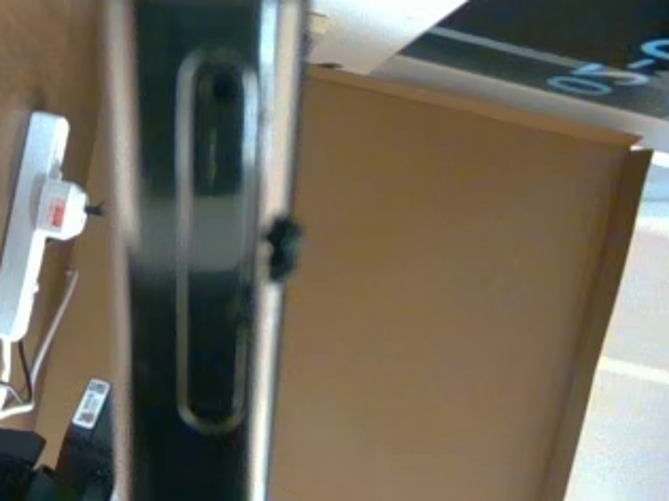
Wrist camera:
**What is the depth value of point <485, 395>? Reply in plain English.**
Looks like 1086mm.

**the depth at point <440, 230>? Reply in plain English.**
Somewhere near 1083mm.

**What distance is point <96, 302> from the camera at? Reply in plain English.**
Around 932mm.

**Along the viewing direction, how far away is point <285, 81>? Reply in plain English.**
Point <285, 81> sits about 54mm away.

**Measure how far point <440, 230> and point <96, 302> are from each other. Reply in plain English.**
Close to 520mm.

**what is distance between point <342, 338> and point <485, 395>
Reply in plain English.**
Approximately 234mm.

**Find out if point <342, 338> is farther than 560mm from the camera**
yes

